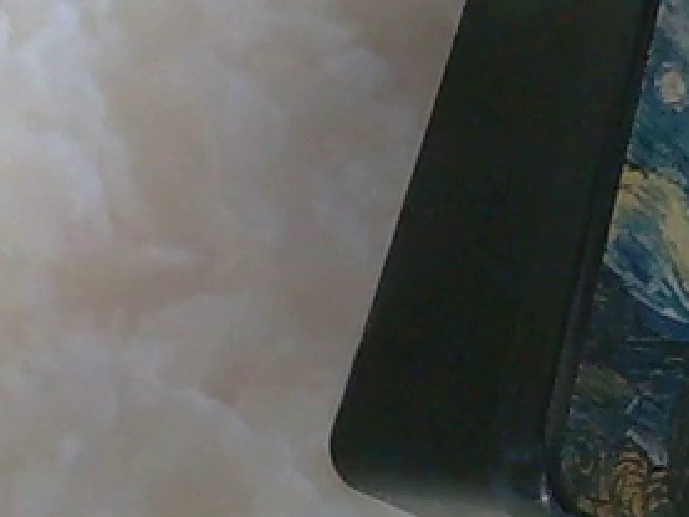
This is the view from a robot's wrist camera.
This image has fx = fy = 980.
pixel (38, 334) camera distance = 0.237 m
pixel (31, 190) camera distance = 0.241 m
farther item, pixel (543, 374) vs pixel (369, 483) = pixel (369, 483)
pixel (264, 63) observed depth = 0.281 m
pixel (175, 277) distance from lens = 0.258 m
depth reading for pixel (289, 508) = 0.266 m
